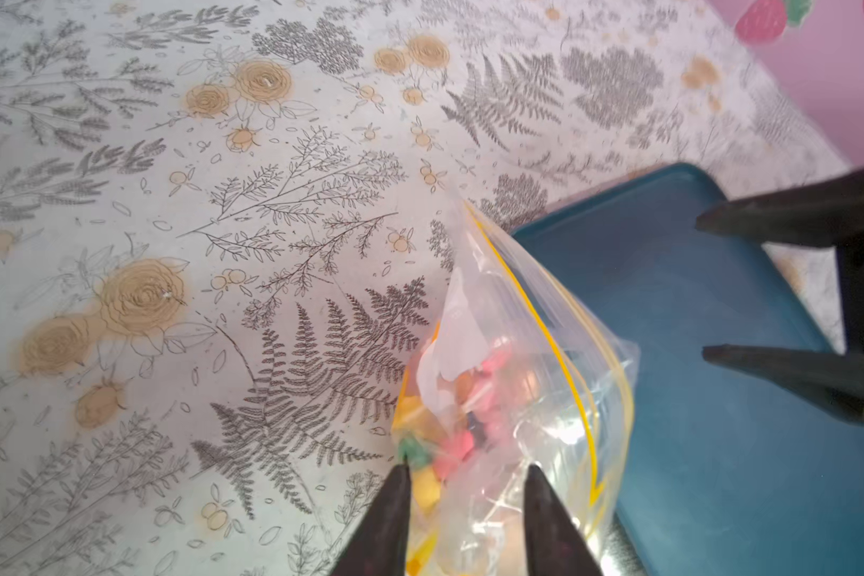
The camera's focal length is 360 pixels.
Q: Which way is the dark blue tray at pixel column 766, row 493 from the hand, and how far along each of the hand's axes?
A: Right 21 centimetres / down 16 centimetres / forward 10 centimetres
